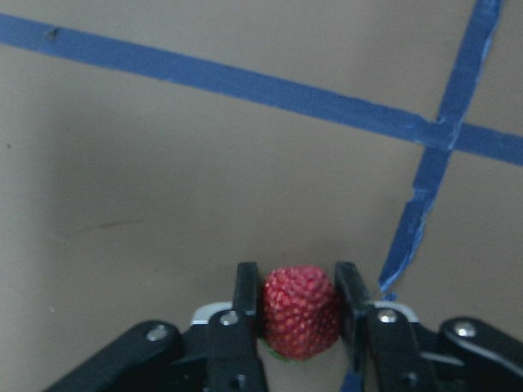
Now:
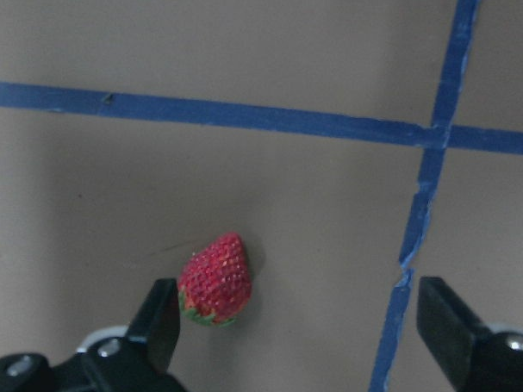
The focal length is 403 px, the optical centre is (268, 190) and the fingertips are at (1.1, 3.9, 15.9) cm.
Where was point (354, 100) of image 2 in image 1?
[346, 75]
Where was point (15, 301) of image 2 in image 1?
out of view
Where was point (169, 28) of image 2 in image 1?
out of view
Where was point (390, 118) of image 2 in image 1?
[388, 103]
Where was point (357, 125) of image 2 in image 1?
[345, 106]
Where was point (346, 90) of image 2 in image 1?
[338, 62]
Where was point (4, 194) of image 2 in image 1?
out of view
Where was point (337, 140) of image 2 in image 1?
[320, 121]
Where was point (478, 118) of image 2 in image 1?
[496, 118]
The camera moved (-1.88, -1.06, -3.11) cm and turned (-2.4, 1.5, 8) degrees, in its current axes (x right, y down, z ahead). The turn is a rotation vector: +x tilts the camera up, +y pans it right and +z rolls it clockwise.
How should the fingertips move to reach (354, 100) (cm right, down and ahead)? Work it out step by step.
Match in image 1: (346, 75)
Lens distortion: small
With the camera's turn undone = (346, 75) rotated by (2.4, -1.5, -8) degrees = (318, 48)
Shift in y = 48 - 100 = -52 px
Pixels from centre = 48 - 190 = -142 px
Depth = (focal length * move down - pixels from centre * move ahead) / shift = (403 * (-1.06) - (-142) * (-3.11)) / (-52) = (-427.18 - 441.62) / (-52) = -868.8 / (-52) = 16.7 cm
Right of the camera = (x - centre x) * depth / focal length = (354 - 268) * 16.7 / 403 = 3.6 cm
Down from the camera = (y - centre y) * depth / focal length = (100 - 190) * 16.7 / 403 = -3.7 cm
Offset = (right, down, depth) - fingertips = (3.6, -3.7, 16.7) - (1.1, 3.9, 15.9) = (2.5, -7.6, 0.8) cm
If I closed now, would that point be between the fingertips? no
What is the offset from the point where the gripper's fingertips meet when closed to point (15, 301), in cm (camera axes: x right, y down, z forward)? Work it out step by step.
Match in image 1: out of view, so can't triangulate
Depth: about 18.6 cm
Right of the camera = (x - centre x) * depth / focal length = (15 - 268) * 18.6 / 403 = -11.7 cm
Down from the camera = (y - centre y) * depth / focal length = (301 - 190) * 18.6 / 403 = 5.1 cm
Offset = (right, down, depth) - fingertips = (-11.7, 5.1, 18.6) - (1.1, 3.9, 15.9) = (-12.8, 1.2, 2.7) cm
If I closed now, would that point be between the fingertips? no
